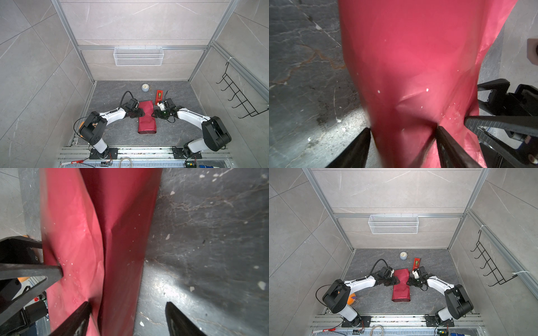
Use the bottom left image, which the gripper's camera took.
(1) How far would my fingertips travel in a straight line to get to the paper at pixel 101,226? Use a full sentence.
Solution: The distance from the fingertips to the paper at pixel 101,226 is 76 mm.
